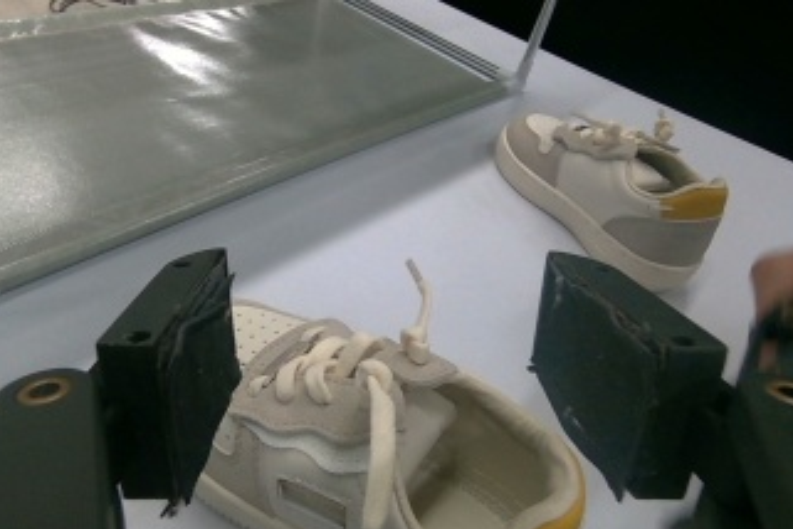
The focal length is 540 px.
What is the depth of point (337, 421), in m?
0.146
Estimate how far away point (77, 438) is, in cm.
6.2
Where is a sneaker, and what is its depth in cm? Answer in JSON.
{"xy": [601, 174], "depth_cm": 30.9}
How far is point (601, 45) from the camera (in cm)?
63.4
